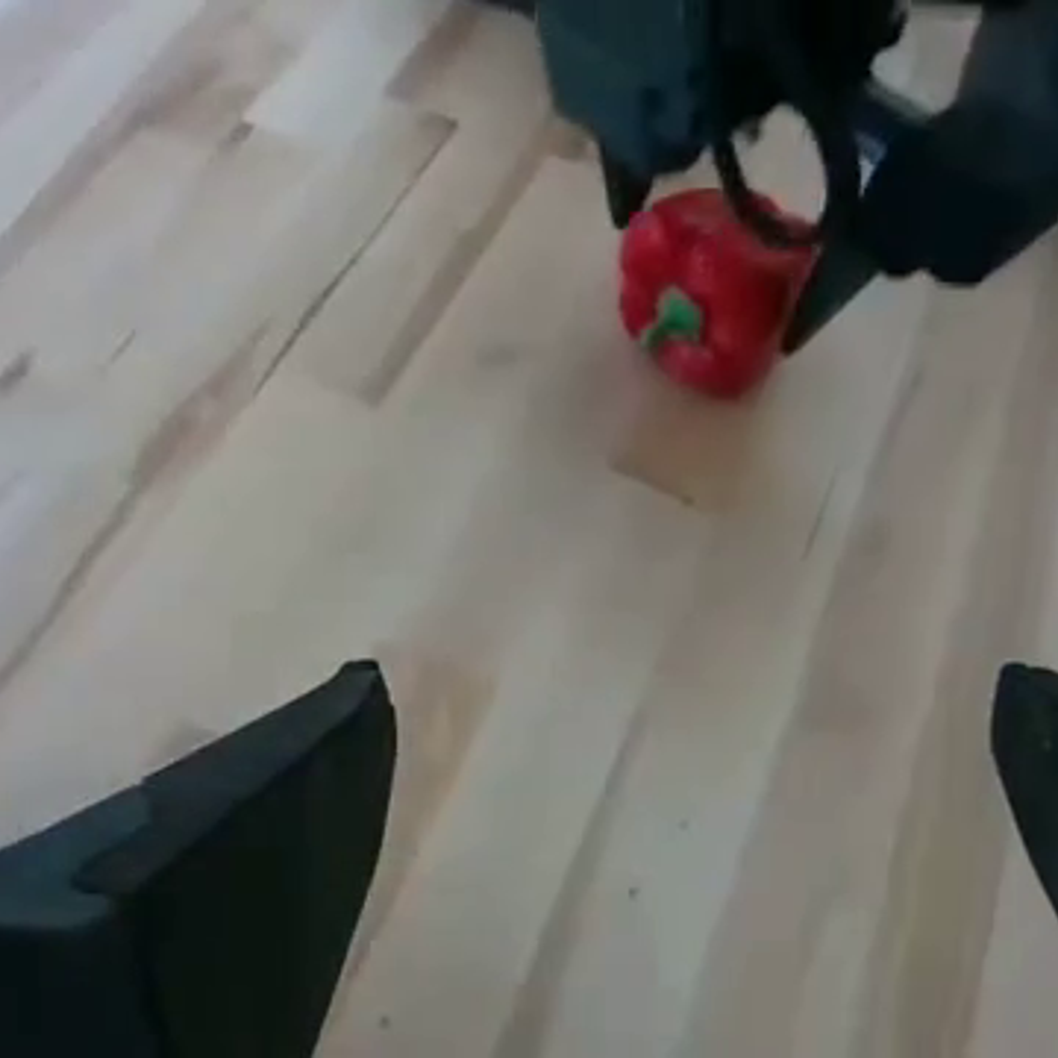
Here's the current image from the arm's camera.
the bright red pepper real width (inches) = 3
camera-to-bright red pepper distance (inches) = 13
